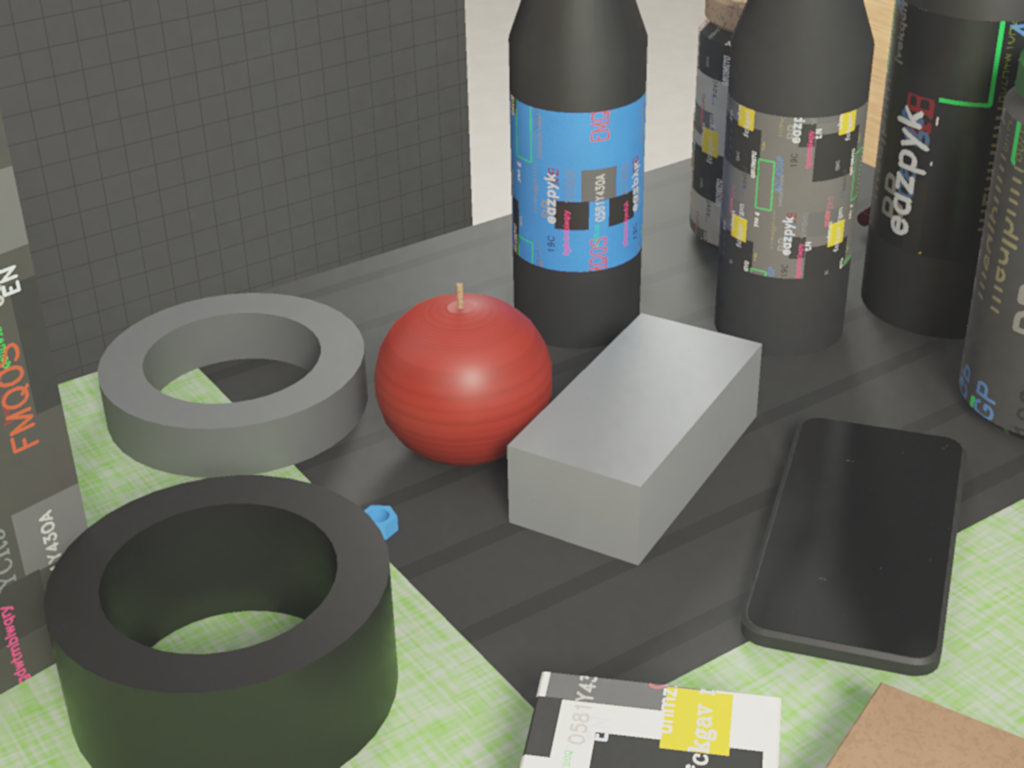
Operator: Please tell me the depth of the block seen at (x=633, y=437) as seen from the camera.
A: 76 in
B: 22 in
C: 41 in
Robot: B: 22 in
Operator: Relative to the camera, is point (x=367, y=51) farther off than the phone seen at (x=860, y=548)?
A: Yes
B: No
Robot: A: Yes
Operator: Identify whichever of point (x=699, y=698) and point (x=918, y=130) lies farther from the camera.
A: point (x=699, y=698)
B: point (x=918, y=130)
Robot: B: point (x=918, y=130)
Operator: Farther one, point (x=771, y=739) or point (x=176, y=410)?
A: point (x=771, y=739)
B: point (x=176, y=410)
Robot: B: point (x=176, y=410)
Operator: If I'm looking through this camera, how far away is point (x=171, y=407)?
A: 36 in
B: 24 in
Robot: B: 24 in
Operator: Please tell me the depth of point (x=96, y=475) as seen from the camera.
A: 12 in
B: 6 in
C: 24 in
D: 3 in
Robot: C: 24 in
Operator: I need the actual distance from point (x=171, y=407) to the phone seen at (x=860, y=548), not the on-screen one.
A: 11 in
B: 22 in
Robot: A: 11 in
